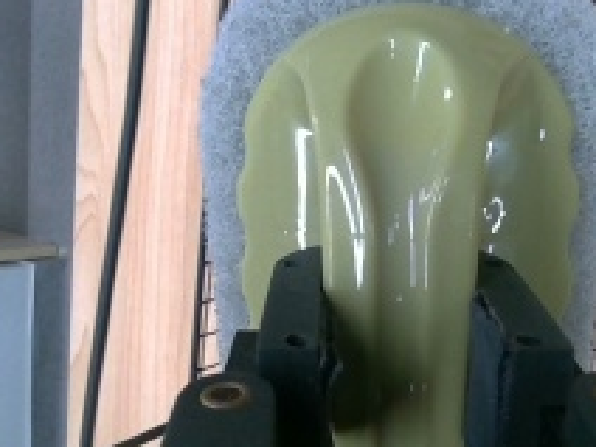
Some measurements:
1. What's the distance from my viewpoint to the scrubber seen at (406, 139)? In centimeters, please. Leave out the unit.
8.7
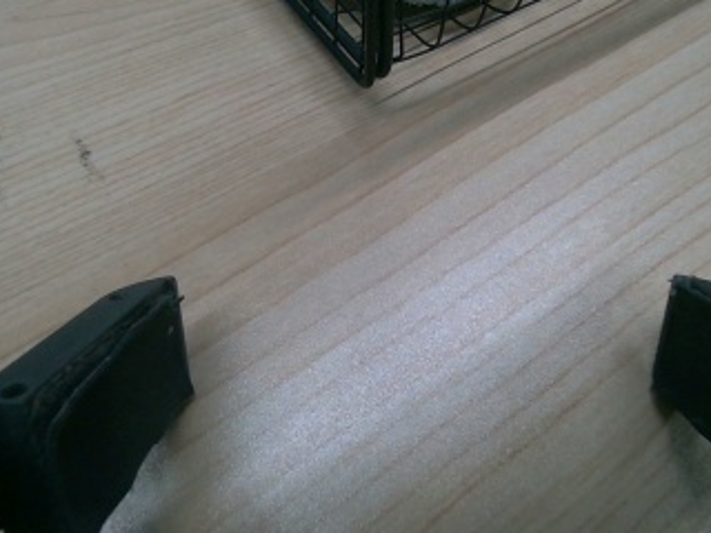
2. What's the distance from my viewpoint to the spot at (318, 63)? In centimeters, please. Leave out the unit.
13.8
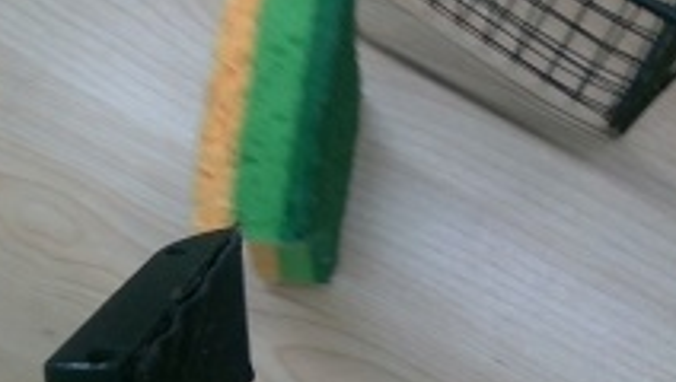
3. What's the distance from my viewpoint to the sponge seen at (288, 97)? In centimeters, please. Leave out the unit.
15.2
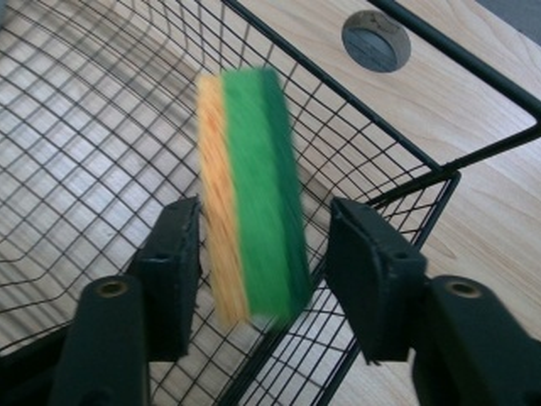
4. What's the distance from my viewpoint to the spot at (404, 315)? In centimeters, please. Leave out the unit.
7.4
